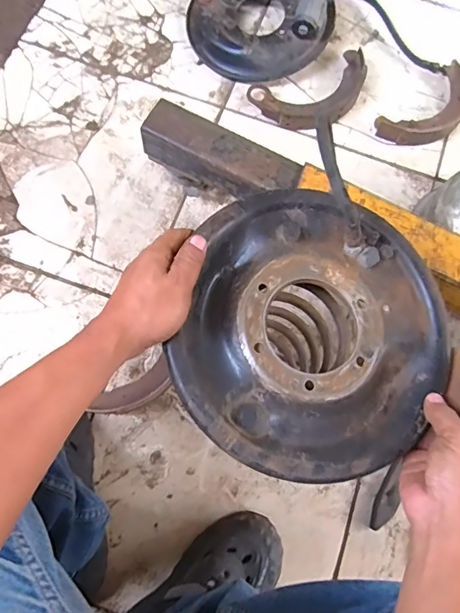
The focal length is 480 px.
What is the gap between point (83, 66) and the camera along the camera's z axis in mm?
892

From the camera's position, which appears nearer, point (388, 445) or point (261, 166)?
point (388, 445)

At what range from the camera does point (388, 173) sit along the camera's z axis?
84.4cm

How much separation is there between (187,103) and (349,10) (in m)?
0.384

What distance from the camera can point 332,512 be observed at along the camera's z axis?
27.12 inches

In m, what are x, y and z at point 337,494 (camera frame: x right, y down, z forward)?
(0.158, 0.274, 0.697)

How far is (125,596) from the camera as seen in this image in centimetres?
64.0

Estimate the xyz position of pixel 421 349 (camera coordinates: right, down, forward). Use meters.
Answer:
(0.183, 0.041, 0.456)

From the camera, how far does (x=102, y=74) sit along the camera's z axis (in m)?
0.881

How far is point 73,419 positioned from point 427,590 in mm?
275

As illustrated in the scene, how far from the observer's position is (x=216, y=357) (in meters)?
0.437

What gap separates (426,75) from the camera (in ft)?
2.967

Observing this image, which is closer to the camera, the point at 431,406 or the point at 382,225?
the point at 431,406

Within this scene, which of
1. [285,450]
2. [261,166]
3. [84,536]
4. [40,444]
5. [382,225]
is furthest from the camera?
[261,166]

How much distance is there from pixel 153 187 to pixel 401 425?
57.0 cm

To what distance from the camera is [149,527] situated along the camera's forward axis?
0.665m

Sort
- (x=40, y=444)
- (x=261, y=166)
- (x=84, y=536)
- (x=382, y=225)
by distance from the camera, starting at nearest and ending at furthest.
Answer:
(x=40, y=444) < (x=382, y=225) < (x=84, y=536) < (x=261, y=166)

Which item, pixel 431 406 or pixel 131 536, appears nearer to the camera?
pixel 431 406

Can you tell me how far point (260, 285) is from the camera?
44.9 cm

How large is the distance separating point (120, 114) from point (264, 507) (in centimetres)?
69.3

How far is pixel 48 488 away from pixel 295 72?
79.4 centimetres

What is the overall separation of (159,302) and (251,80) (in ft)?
2.133

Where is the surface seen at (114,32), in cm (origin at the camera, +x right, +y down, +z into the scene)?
(-21.7, -51.7, 90.6)
